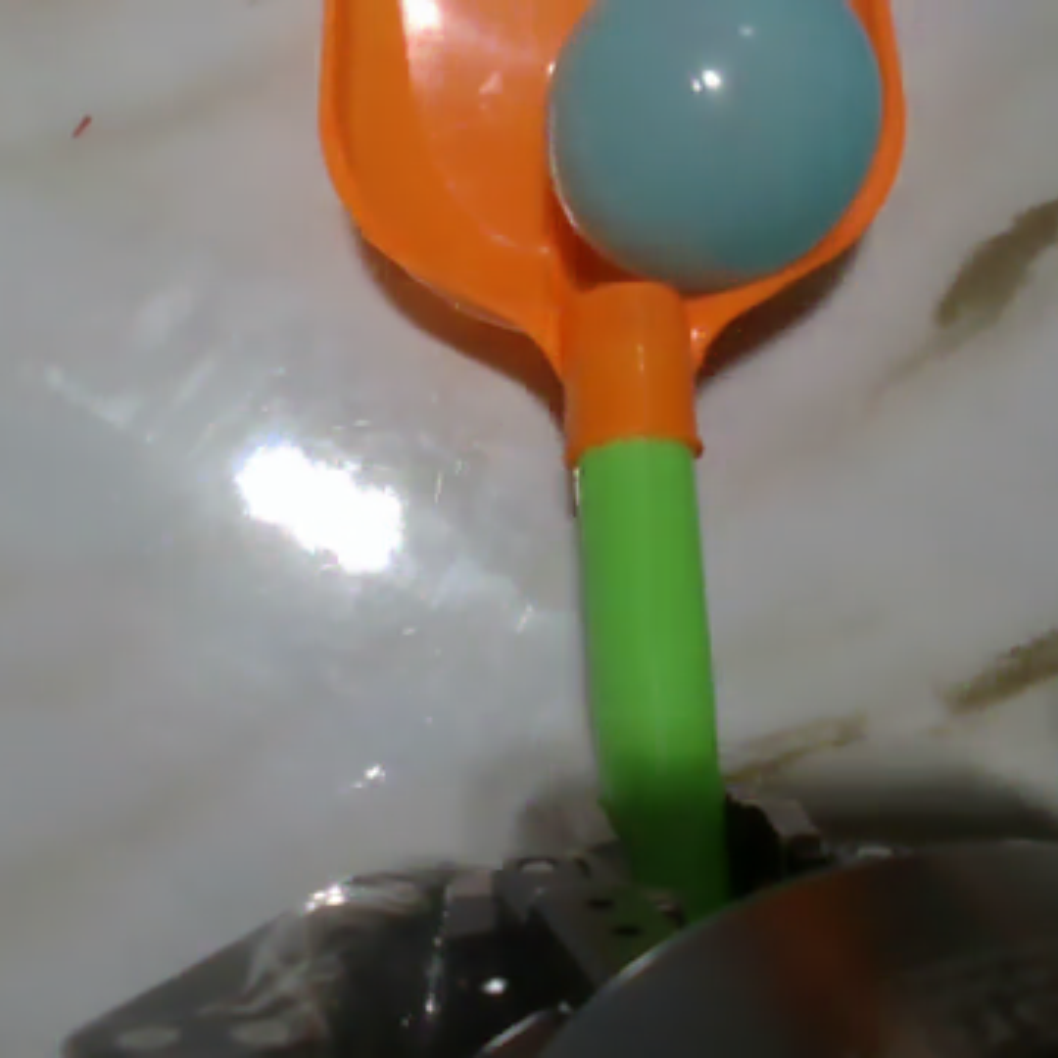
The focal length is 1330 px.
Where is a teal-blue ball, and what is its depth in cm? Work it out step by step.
Position in the image: (718, 98)
Endpoints: (551, 145), (874, 145)
Apparent size = 874 - 551 = 323 px
Real size ≈ 4.9 cm
Depth = focal length × real size / apparent size = 1330 × 4.9 / 323 = 20.2 cm
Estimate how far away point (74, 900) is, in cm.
24.8
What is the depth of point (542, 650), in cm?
25.3
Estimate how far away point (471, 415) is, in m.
0.26
